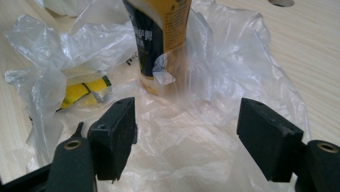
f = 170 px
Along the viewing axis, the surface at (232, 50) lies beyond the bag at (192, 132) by 0.053 m.
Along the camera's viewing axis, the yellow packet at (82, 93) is 0.198 m out.
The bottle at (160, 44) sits 0.154 m from the camera.
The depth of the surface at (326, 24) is 0.291 m.
